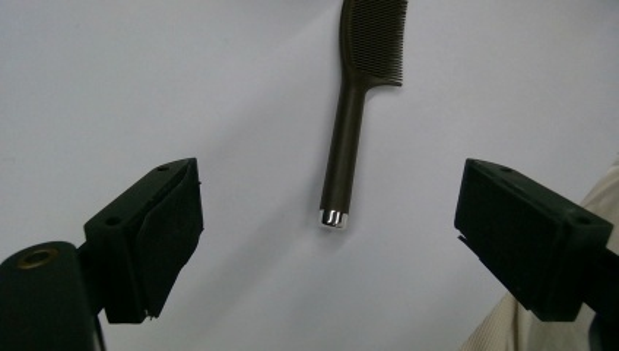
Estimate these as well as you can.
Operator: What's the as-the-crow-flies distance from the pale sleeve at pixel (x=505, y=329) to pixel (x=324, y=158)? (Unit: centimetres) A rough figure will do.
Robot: 16 centimetres
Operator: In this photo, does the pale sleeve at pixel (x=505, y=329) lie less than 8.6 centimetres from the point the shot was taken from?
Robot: no
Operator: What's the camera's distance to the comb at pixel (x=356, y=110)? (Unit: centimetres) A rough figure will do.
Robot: 22 centimetres
